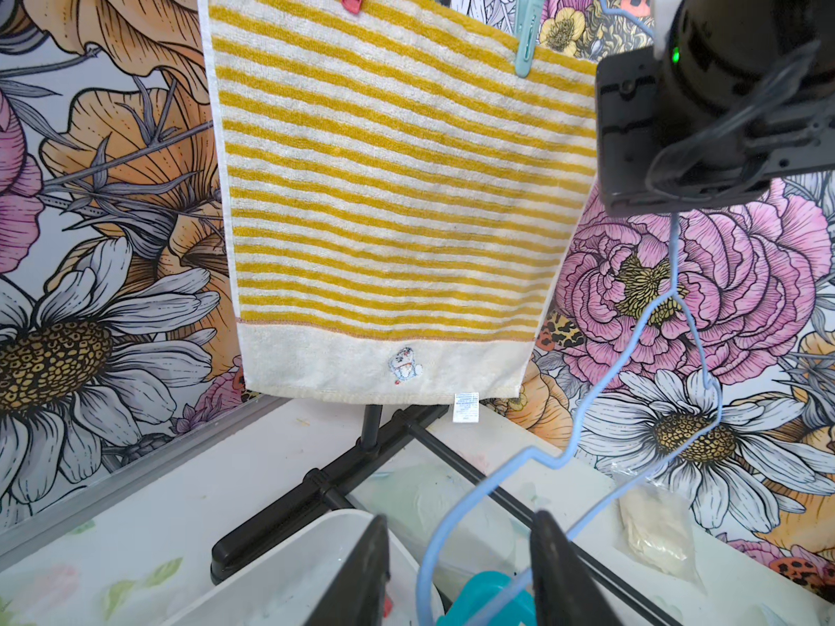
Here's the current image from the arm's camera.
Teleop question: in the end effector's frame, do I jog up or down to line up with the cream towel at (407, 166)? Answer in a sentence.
Move the gripper up.
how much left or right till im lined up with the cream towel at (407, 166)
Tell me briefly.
Just about 46 millimetres left.
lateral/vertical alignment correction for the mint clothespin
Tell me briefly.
48 millimetres right and 160 millimetres up, roughly.
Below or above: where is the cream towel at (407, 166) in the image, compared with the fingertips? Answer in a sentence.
The cream towel at (407, 166) appears above the fingertips in the image.
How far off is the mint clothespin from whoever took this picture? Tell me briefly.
Estimated at 269 millimetres.
